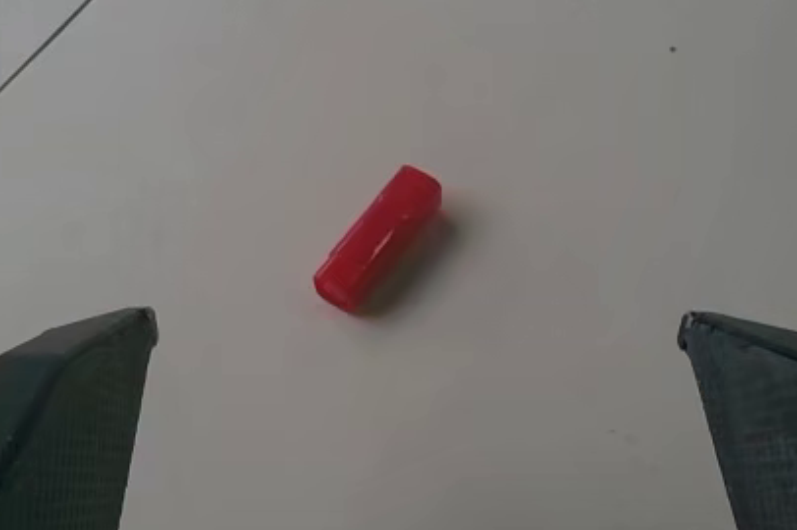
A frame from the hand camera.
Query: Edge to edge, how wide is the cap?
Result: 0.4 in
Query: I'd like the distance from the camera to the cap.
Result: 6.0 in
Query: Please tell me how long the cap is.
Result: 1.3 in
